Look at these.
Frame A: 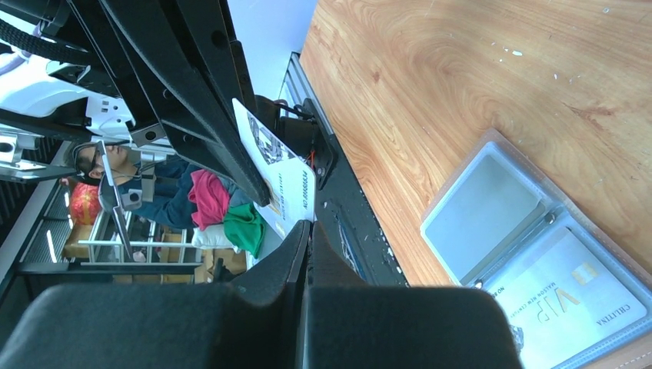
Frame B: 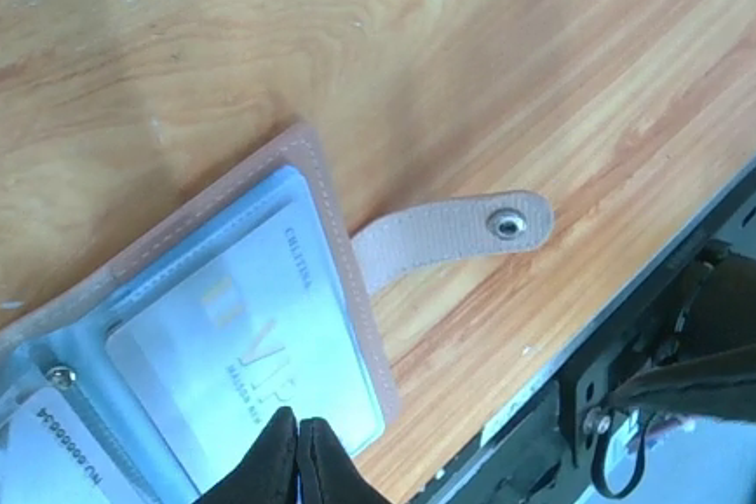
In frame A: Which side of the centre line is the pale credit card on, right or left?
right

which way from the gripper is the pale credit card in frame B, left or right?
left

